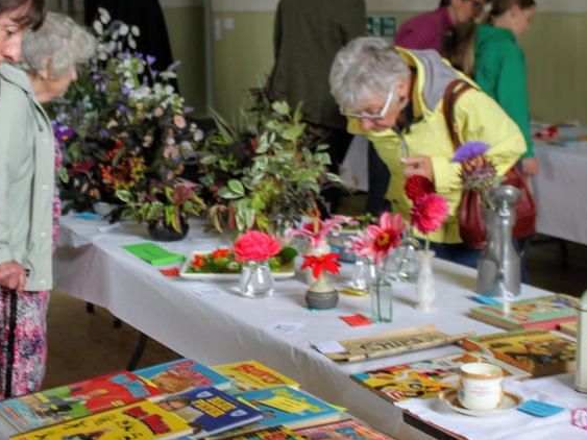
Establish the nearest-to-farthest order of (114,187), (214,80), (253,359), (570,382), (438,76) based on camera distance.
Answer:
(570,382) < (253,359) < (438,76) < (114,187) < (214,80)

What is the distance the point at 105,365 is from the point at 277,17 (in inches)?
95.1

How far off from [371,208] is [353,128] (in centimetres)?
54

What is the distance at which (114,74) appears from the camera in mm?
3608

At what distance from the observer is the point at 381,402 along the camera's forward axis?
200cm

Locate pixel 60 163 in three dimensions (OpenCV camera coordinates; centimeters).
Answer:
(-74, -18, 354)

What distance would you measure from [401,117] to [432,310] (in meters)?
0.67

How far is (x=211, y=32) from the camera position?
32.1 feet

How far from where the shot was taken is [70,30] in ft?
9.86

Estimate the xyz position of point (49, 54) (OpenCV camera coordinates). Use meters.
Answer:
(-0.66, -0.45, 2.97)

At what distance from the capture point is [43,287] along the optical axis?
2.82 metres

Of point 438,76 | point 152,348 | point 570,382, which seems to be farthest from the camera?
point 152,348

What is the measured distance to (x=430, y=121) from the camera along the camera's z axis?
2.94 m

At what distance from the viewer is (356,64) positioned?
9.47 ft

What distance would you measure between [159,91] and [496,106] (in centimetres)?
109

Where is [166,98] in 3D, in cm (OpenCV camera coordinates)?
(-40, -38, 350)

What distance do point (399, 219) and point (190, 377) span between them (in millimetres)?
722

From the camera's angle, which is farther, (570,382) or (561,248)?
(561,248)

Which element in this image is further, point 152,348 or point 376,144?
point 152,348

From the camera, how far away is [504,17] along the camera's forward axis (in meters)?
5.01

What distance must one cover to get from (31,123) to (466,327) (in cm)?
118

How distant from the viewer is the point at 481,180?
2543mm
